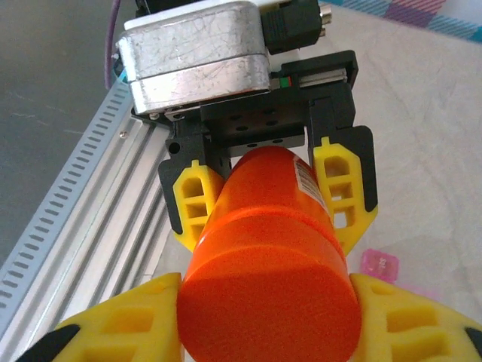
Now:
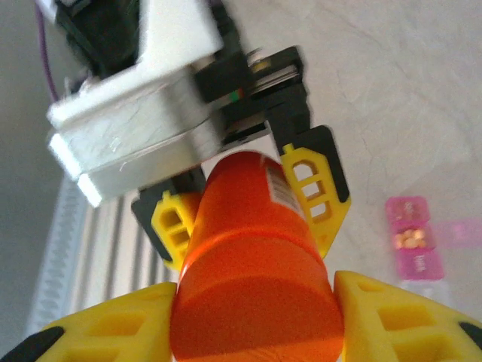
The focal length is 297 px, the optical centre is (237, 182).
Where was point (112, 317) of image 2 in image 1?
on the gripper
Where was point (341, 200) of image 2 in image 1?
moved
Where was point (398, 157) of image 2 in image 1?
[388, 216]
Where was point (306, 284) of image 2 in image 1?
on the gripper
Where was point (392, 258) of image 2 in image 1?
hidden
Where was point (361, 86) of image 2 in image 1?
[378, 142]
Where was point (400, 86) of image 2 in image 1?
[411, 154]
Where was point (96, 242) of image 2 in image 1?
[96, 197]
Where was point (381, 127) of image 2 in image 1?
[383, 184]
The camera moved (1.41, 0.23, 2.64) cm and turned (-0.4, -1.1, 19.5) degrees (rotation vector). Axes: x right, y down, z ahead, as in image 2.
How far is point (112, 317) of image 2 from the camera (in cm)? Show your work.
Match in image 1: it moves with the camera, so can't triangulate
Depth ~ 6.5 cm
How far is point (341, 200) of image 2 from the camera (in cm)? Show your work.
Match in image 1: it moved, so can't triangulate
Depth ~ 13.9 cm
